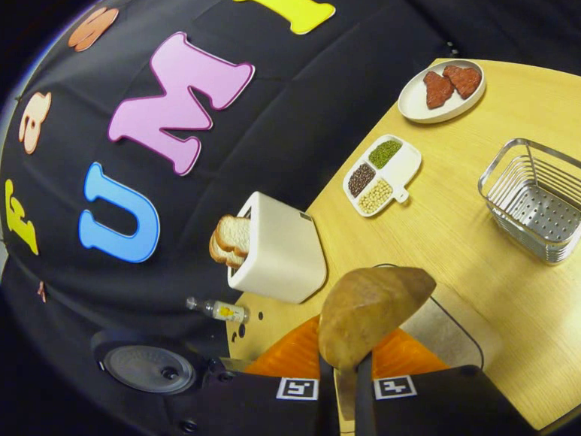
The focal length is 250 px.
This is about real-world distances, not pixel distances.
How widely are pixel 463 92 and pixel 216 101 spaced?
0.563 metres

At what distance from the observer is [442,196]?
0.288 meters

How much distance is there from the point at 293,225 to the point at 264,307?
29.6cm

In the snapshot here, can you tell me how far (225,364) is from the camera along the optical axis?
0.377 m

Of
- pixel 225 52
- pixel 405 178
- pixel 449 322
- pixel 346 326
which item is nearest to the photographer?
pixel 346 326

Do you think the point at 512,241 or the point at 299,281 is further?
the point at 299,281

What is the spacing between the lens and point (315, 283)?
42.4cm

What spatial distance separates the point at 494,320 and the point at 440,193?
0.694 ft

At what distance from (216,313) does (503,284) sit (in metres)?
0.661

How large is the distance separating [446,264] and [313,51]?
643mm

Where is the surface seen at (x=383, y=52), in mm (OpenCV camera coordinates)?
(242, -560, 514)

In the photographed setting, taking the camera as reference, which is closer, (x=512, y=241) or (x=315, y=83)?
(x=512, y=241)

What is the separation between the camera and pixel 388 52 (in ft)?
1.686

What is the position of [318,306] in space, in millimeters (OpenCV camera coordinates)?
(46, 189, 427)

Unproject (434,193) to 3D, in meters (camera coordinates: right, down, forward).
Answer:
(0.205, -0.039, 0.301)

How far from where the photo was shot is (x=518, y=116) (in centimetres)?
19.3

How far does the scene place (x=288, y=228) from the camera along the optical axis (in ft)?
1.527

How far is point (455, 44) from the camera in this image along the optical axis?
0.475m

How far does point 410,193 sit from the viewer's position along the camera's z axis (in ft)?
1.131

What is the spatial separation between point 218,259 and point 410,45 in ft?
2.803

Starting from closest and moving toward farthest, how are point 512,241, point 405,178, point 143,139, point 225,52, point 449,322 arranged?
1. point 512,241
2. point 449,322
3. point 405,178
4. point 225,52
5. point 143,139

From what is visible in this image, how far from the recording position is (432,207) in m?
0.296

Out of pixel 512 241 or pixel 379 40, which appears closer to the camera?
pixel 512 241
